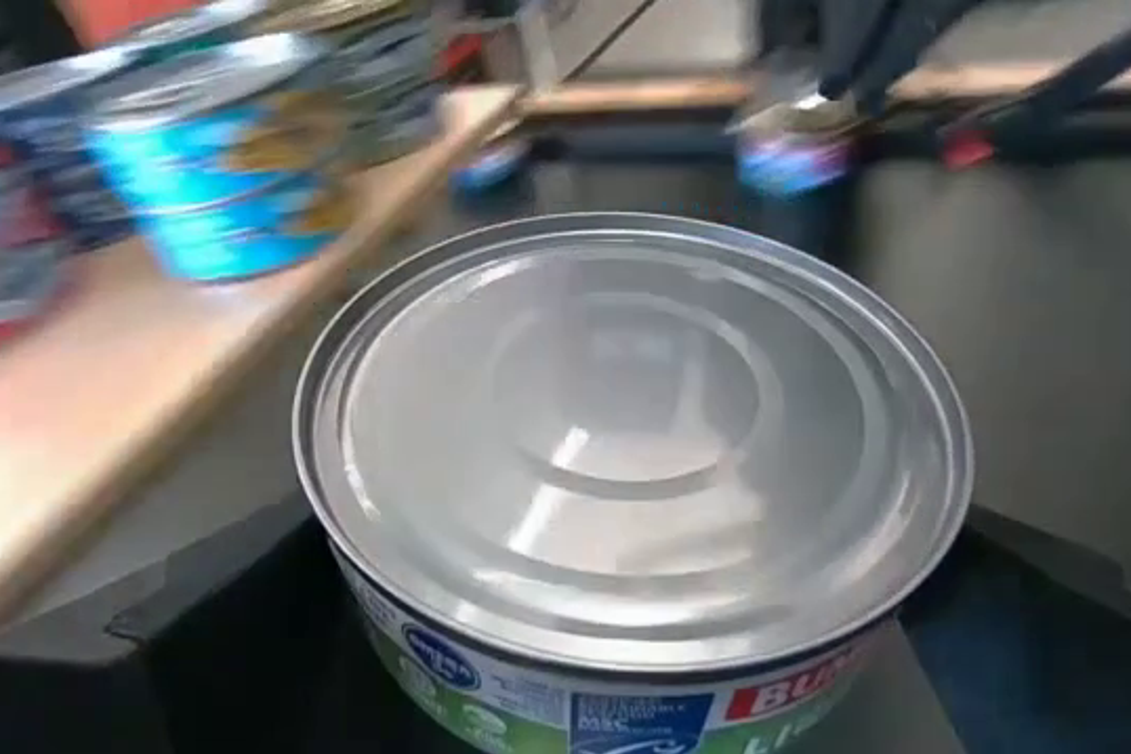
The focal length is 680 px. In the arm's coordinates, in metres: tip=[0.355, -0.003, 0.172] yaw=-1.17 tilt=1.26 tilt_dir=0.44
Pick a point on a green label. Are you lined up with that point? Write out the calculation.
Green label: at (488, 725)
Spot straight below the gripper: (617, 503)
Gap right in the image: about -0.018 m
Gap up in the image: about -0.036 m
Image right, in the arm's axes = (cos(yaw), sin(yaw)) = (cos(-1.17), sin(-1.17)) = (0.390, -0.921)
Image up, in the arm's axes = (-sin(yaw), cos(yaw)) = (0.921, 0.390)
Move = gap right * image right + gap up * image up = -0.018 * (0.390, -0.921) + (-0.036) * (0.921, 0.390) = (-0.040, 0.003) m
Target = tip + move = (0.355, -0.003) + (-0.040, 0.003) = (0.315, 0.000) m
Length of the move = sqrt((-0.040)^2 + 0.003^2) = 0.040 m
Lined up (within 0.02 m)? 0.040 >= 0.02, so no
